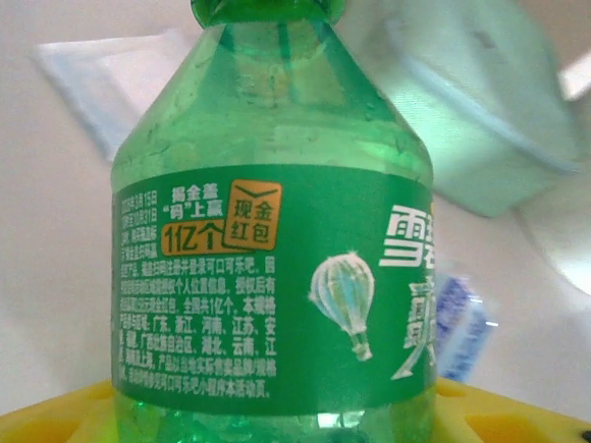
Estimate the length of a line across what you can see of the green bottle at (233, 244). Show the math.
True size ≈ 6.1 cm
Edge pixels: (113, 244), (432, 244)
Size in the image = 432 − 113 = 319 px
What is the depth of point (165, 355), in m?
0.07
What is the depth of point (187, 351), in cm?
6.3
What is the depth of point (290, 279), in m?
0.06
